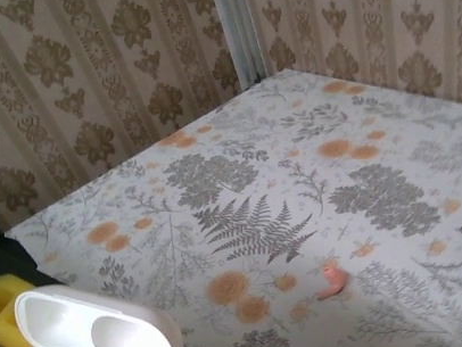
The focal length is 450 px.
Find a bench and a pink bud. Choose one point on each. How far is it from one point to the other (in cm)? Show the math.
Bench: pixel (452, 187), depth ≈ 44.5 cm
Pink bud: pixel (332, 281), depth ≈ 38.2 cm
Gap in the image plane ≈ 15.6 cm
Depth gap = 44.5 - 38.2 = 6.3 cm
Distance = sqrt(gap in the image plane^2 + depth gap^2) = sqrt(15.6^2 + 6.3^2) = 16.8 cm
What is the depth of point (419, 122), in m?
0.55
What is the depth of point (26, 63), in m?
0.63
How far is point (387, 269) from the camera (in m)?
0.39
